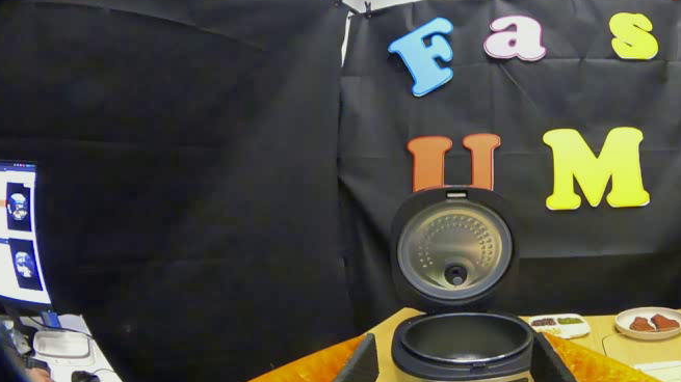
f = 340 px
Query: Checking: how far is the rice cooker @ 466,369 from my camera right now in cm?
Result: approx. 32.8 centimetres
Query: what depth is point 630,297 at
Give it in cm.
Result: approx. 67.4 centimetres
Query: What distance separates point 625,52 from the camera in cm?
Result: approx. 71.8 centimetres
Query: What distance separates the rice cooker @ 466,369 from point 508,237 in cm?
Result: approx. 26.0 centimetres
